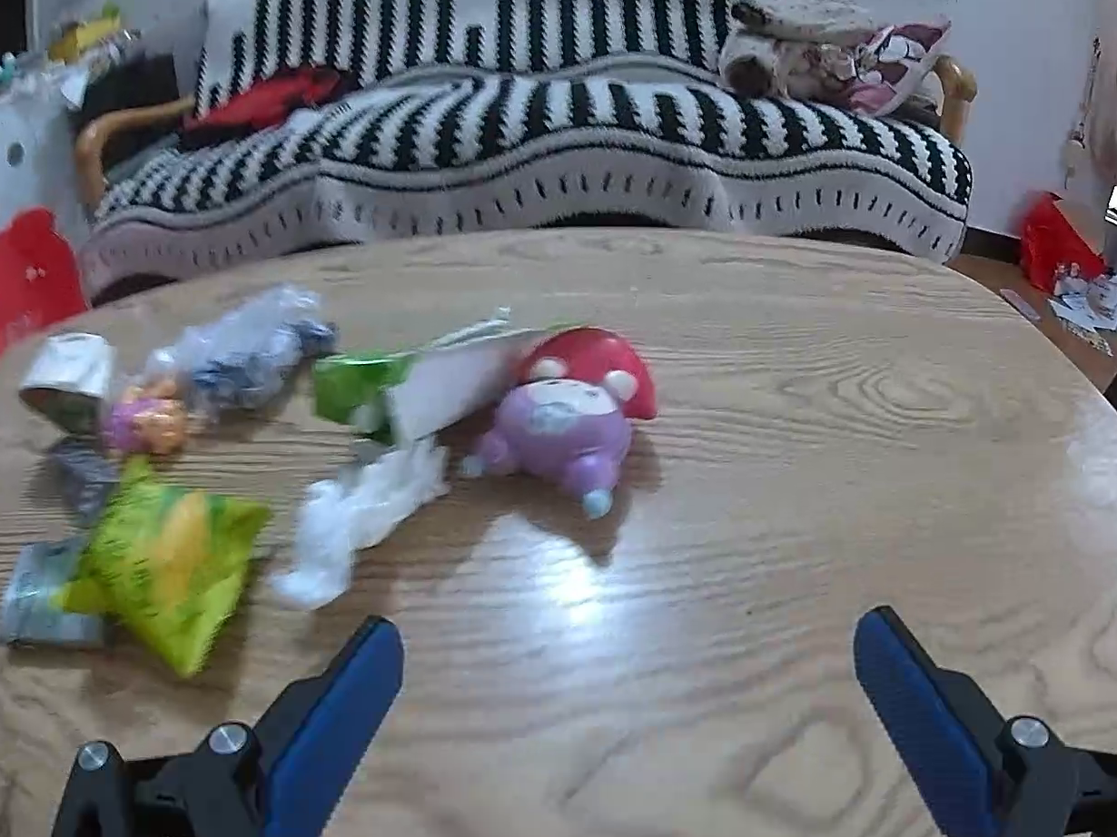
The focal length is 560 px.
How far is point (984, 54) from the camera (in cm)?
110.6
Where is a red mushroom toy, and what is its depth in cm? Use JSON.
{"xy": [585, 354], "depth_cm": 22.3}
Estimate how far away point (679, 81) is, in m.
0.988
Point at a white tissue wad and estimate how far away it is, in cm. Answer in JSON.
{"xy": [348, 514], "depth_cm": 16.3}
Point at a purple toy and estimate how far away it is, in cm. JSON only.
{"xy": [565, 432], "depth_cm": 19.9}
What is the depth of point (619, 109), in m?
0.677
